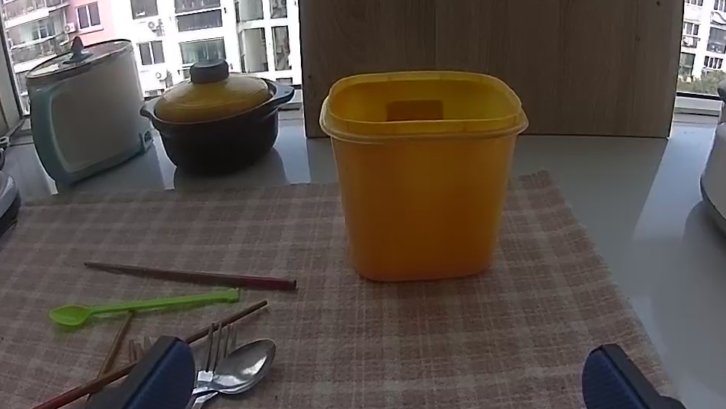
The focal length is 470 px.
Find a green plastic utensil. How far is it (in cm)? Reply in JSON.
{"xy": [69, 315], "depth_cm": 32.7}
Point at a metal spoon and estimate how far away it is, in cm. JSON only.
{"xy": [243, 367], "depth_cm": 29.4}
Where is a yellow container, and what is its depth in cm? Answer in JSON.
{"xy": [420, 143], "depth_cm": 30.2}
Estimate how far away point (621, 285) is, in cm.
36.8
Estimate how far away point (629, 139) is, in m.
0.63
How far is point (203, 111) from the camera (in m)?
0.50
